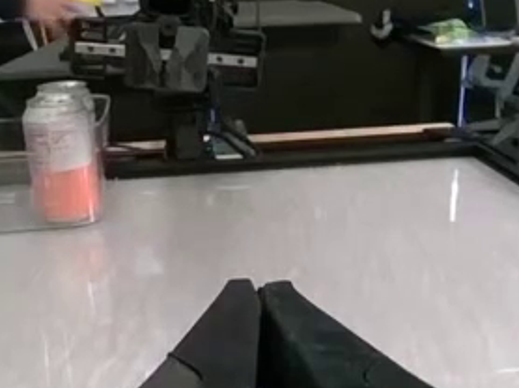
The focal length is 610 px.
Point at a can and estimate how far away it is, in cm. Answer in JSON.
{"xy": [58, 118], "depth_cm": 59.7}
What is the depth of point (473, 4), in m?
3.133
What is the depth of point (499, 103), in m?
3.531
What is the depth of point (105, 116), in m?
0.650
